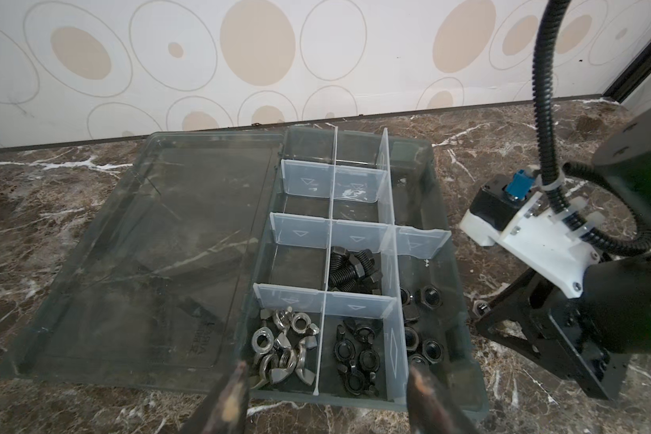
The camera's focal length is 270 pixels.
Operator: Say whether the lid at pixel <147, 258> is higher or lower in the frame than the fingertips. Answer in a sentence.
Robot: The lid at pixel <147, 258> is higher in the frame.
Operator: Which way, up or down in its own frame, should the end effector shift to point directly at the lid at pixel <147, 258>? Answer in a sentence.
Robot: You'd move down.
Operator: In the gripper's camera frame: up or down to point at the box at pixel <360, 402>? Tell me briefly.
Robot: Needs to go down.
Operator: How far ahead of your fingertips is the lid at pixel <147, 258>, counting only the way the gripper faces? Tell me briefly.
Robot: Estimated 18.8 centimetres.
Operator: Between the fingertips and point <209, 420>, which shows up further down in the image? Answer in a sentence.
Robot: Point <209, 420> is further down in the image.
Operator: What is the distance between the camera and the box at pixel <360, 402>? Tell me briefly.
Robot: 19.3 centimetres or so.
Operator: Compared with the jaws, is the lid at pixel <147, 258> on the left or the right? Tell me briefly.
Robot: Left, as far as I can tell.
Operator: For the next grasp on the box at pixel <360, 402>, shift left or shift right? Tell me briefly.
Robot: Confirmed: right.
